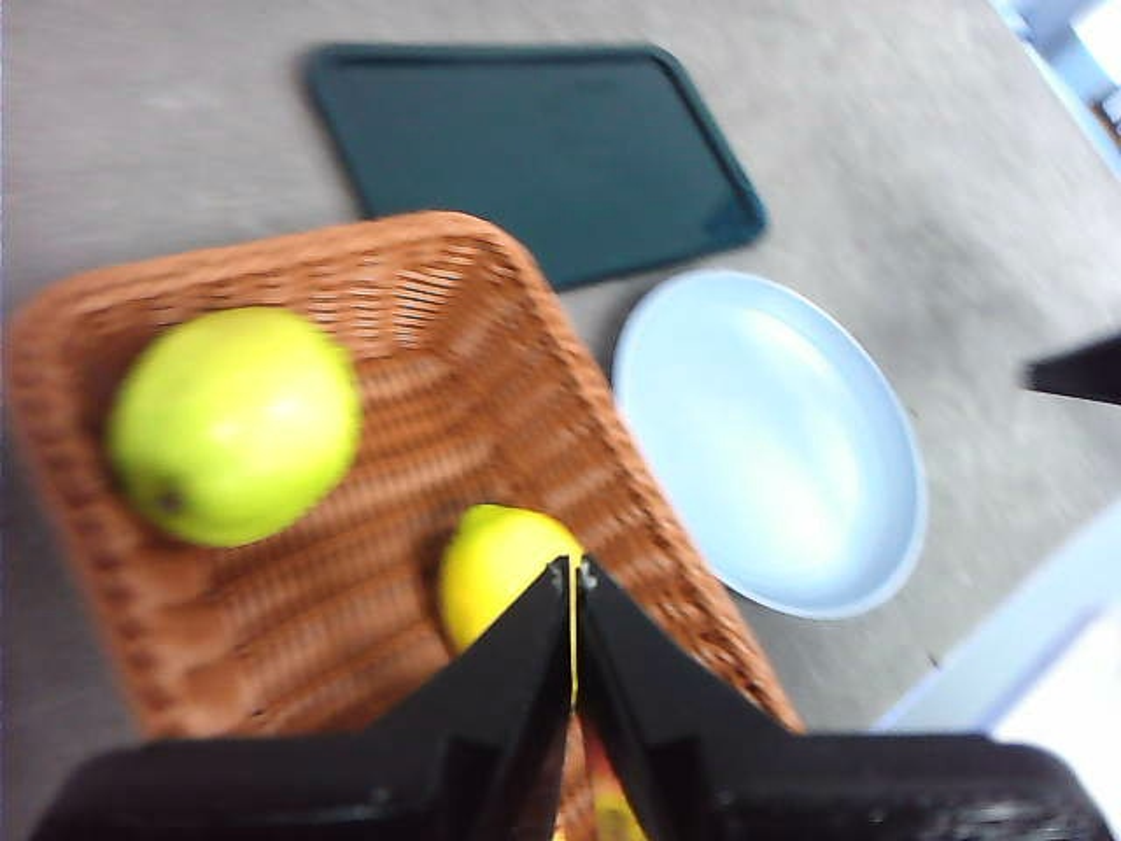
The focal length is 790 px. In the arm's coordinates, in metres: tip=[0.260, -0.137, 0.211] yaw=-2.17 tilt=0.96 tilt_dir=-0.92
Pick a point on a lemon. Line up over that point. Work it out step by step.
Lemon: pixel (500, 551)
Spot straight below the gripper: (349, 752)
Gap right in the picture ≈ 0.034 m
Gap up in the picture ≈ 0.062 m
Picture right, in the arm's axes = (cos(yaw), sin(yaw)) = (cos(-2.17), sin(-2.17)) = (-0.564, -0.826)
Picture up, in the arm's axes = (-sin(yaw), cos(yaw)) = (0.826, -0.564)
Move = gap right × picture right + gap up × picture up = 0.034 × (-0.564, -0.826) + 0.062 × (0.826, -0.564) = (0.032, -0.063) m
Target = tip + move = (0.260, -0.137) + (0.032, -0.063) = (0.292, -0.200) m
Length of the move = √(0.032² + (-0.063)²) = 0.071 m
Lined up to begin with (within 0.02 m)? 0.071 ≥ 0.02, so no
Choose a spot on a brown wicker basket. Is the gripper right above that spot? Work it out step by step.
Brown wicker basket: pixel (293, 631)
Spot straight below the gripper: (349, 752)
Gap right in the picture ≈ -0.029 m
Gap up in the picture ≈ 0.037 m
Picture right, in the arm's axes = (cos(yaw), sin(yaw)) = (cos(-2.17), sin(-2.17)) = (-0.564, -0.826)
Picture up, in the arm's axes = (-sin(yaw), cos(yaw)) = (0.826, -0.564)
Move = gap right × picture right + gap up × picture up = -0.029 × (-0.564, -0.826) + 0.037 × (0.826, -0.564) = (0.047, 0.003) m
Target = tip + move = (0.260, -0.137) + (0.047, 0.003) = (0.307, -0.134) m
Length of the move = √(0.047² + 0.003²) = 0.047 m
Lined up (within 0.02 m)? 0.047 ≥ 0.02, so no
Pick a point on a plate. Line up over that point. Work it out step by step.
Plate: pixel (776, 438)
Spot straight below the gripper: (349, 752)
Gap right in the picture ≈ 0.217 m
Gap up in the picture ≈ 0.179 m
Picture right, in the arm's axes = (cos(yaw), sin(yaw)) = (cos(-2.17), sin(-2.17)) = (-0.564, -0.826)
Picture up, in the arm's axes = (-sin(yaw), cos(yaw)) = (0.826, -0.564)
Move = gap right × picture right + gap up × picture up = 0.217 × (-0.564, -0.826) + 0.179 × (0.826, -0.564) = (0.025, -0.280) m
Target = tip + move = (0.260, -0.137) + (0.025, -0.280) = (0.285, -0.417) m
Length of the move = √(0.025² + (-0.280)²) = 0.281 m
Lined up to begin with (within 0.02 m)? 0.281 ≥ 0.02, so no
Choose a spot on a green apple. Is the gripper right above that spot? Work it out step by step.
Green apple: pixel (235, 421)
Spot straight below the gripper: (349, 752)
Gap right in the picture ≈ -0.061 m
Gap up in the picture ≈ 0.081 m
Picture right, in the arm's axes = (cos(yaw), sin(yaw)) = (cos(-2.17), sin(-2.17)) = (-0.564, -0.826)
Picture up, in the arm's axes = (-sin(yaw), cos(yaw)) = (0.826, -0.564)
Move = gap right × picture right + gap up × picture up = -0.061 × (-0.564, -0.826) + 0.081 × (0.826, -0.564) = (0.101, 0.005) m
Target = tip + move = (0.260, -0.137) + (0.101, 0.005) = (0.361, -0.132) m
Length of the move = √(0.101² + 0.005²) = 0.101 m
Lined up (within 0.02 m)? 0.101 ≥ 0.02, so no
